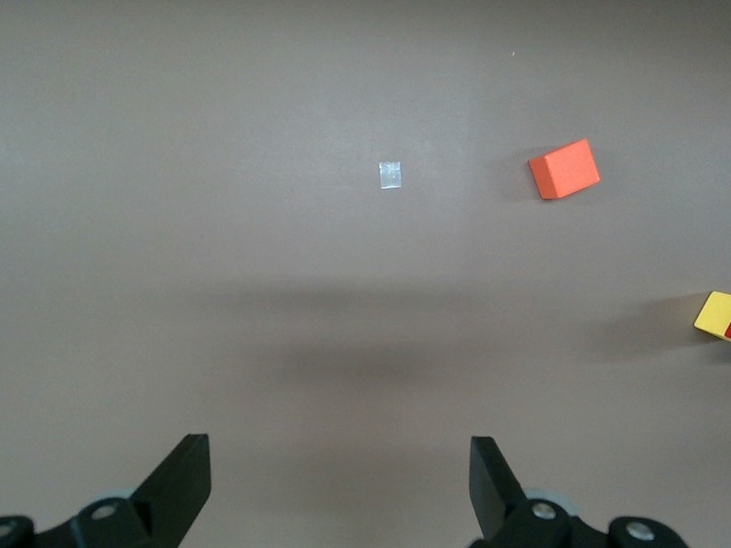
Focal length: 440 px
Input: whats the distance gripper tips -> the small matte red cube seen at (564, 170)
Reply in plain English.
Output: The gap between the jaw tips and the small matte red cube seen at (564, 170) is about 413 mm.
